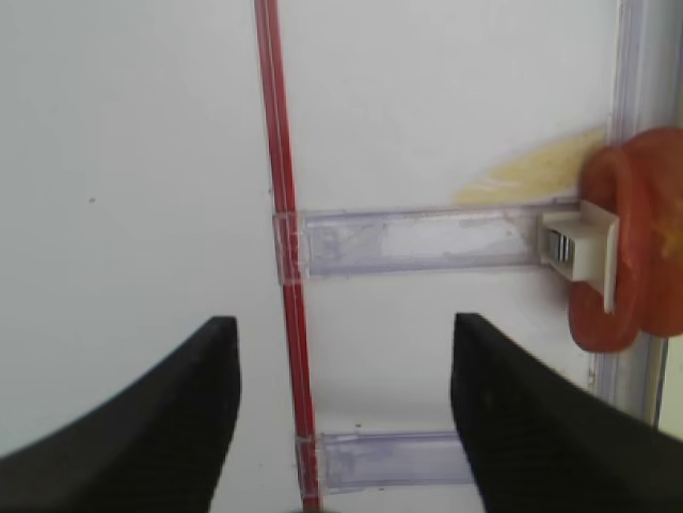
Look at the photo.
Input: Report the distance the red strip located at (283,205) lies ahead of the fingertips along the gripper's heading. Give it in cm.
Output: 15.2 cm
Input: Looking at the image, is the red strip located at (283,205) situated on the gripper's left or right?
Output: left
